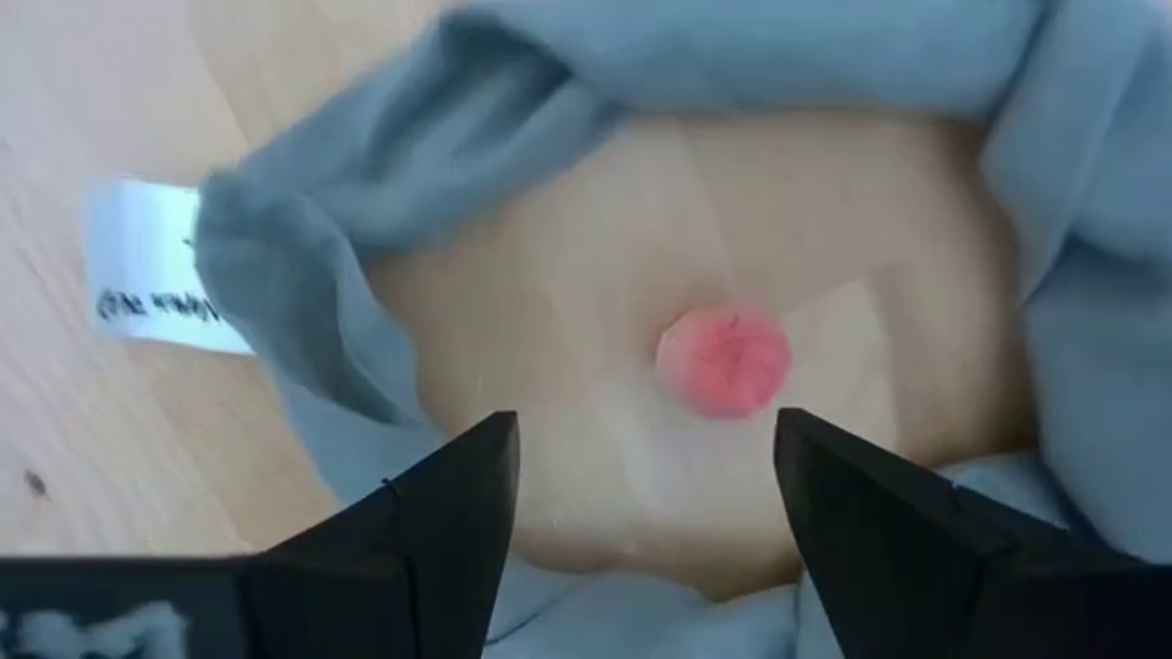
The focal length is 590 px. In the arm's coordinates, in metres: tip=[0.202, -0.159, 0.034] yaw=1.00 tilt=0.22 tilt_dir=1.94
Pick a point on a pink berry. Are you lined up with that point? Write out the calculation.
Pink berry: pixel (724, 361)
Going straight down, the gripper lands at: (603, 371)
Gap right in the image: about 0.027 m
Gap up in the image: about 0.006 m
Image right, in the arm's axes = (cos(yaw), sin(yaw)) = (cos(1.00), sin(1.00)) = (0.540, 0.841)
Image up, in the arm's axes = (-sin(yaw), cos(yaw)) = (-0.841, 0.540)
Move = gap right * image right + gap up * image up = 0.027 * (0.540, 0.841) + 0.006 * (-0.841, 0.540) = (0.010, 0.026) m
New position = tip + move = (0.202, -0.159) + (0.010, 0.026) = (0.212, -0.133) m
Length of the move = sqrt(0.010^2 + 0.026^2) = 0.028 m
Lined up (within 0.02 m)? 0.028 >= 0.02, so no
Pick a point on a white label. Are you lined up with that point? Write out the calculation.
White label: pixel (156, 293)
Going straight down, the gripper lands at: (603, 371)
Gap right in the image: about -0.104 m
Gap up in the image: about 0.023 m
Image right, in the arm's axes = (cos(yaw), sin(yaw)) = (cos(1.00), sin(1.00)) = (0.540, 0.841)
Image up, in the arm's axes = (-sin(yaw), cos(yaw)) = (-0.841, 0.540)
Move = gap right * image right + gap up * image up = -0.104 * (0.540, 0.841) + 0.023 * (-0.841, 0.540) = (-0.076, -0.075) m
New position = tip + move = (0.202, -0.159) + (-0.076, -0.075) = (0.126, -0.234) m
Length of the move = sqrt((-0.076)^2 + (-0.075)^2) = 0.107 m
Lined up (within 0.02 m)? 0.107 >= 0.02, so no
